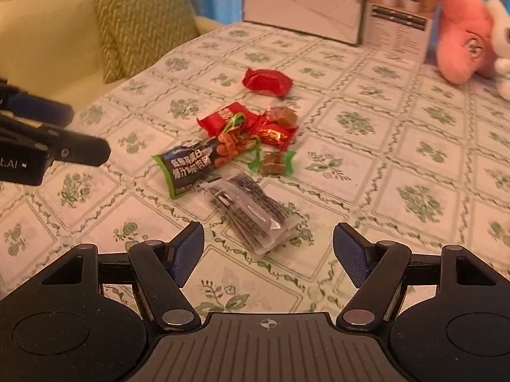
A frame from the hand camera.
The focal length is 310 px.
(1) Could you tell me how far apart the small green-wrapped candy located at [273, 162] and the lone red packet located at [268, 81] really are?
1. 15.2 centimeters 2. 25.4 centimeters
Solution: 1. 15.2 centimeters
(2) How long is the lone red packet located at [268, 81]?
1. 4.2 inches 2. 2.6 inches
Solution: 2. 2.6 inches
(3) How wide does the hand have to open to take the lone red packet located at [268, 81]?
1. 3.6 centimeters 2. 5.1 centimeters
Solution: 1. 3.6 centimeters
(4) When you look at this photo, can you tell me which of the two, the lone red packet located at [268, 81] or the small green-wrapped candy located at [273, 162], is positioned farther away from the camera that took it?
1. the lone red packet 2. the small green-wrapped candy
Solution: 1. the lone red packet
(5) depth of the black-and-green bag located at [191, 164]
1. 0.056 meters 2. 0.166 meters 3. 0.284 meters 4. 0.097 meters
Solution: 3. 0.284 meters
